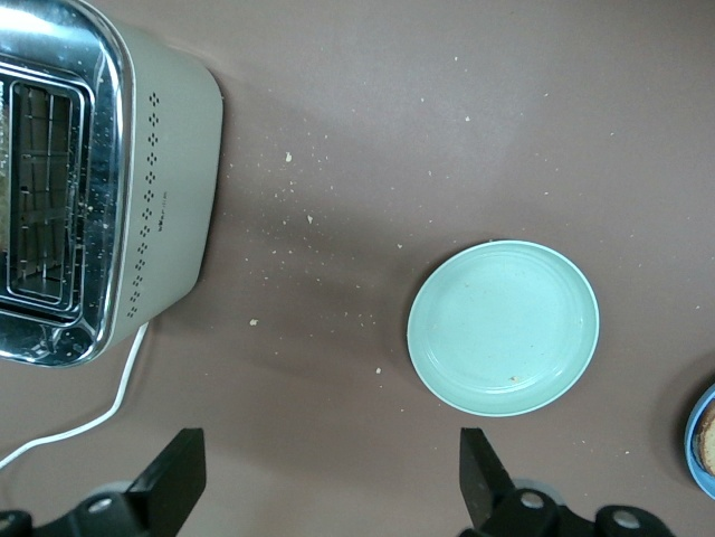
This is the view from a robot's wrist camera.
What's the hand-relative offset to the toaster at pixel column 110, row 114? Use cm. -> 14.2 to the left, then 14.9 up, then 10.9 forward
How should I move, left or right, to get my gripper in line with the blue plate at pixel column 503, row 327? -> right
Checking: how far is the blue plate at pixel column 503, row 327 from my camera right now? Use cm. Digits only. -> 46.9
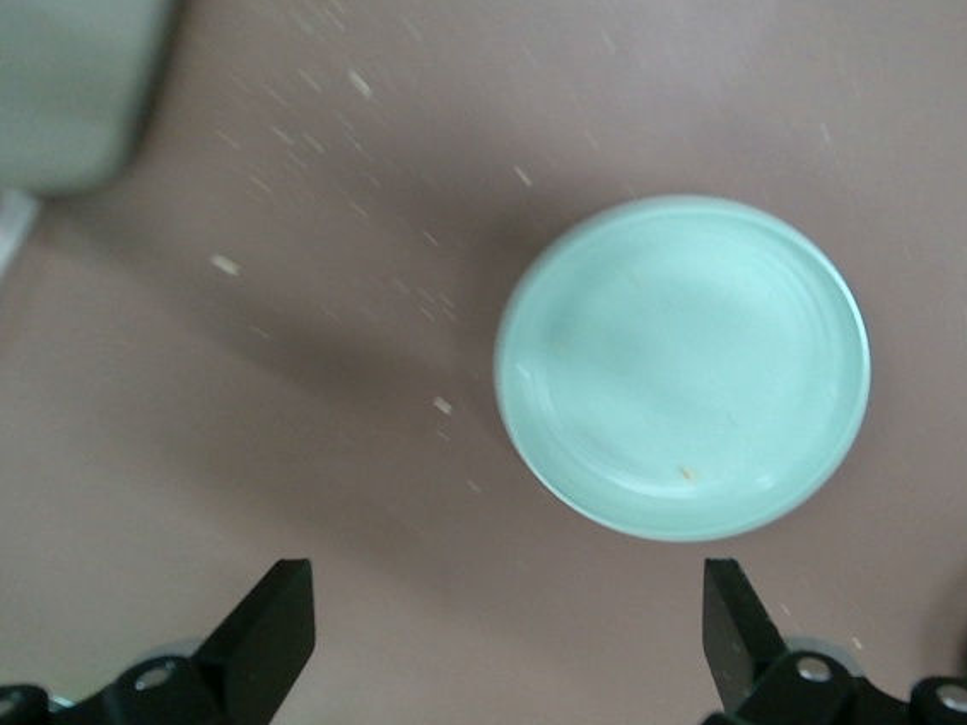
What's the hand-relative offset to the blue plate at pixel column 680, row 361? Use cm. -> 8.3 to the right, then 2.1 up, then 21.5 forward
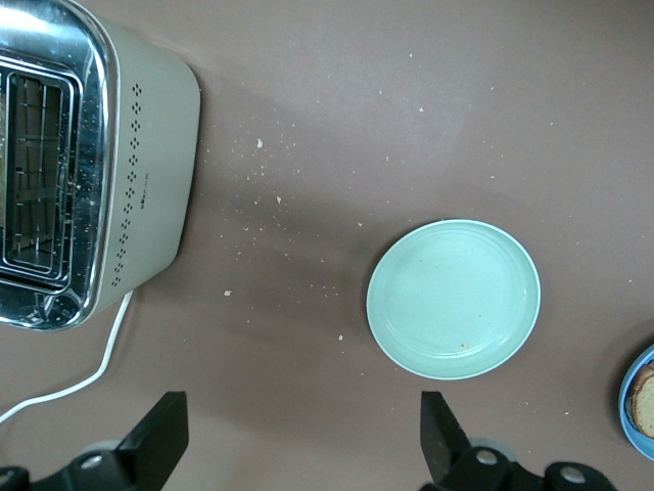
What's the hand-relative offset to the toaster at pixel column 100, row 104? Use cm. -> 14.5 to the left, then 15.1 up, then 11.5 forward
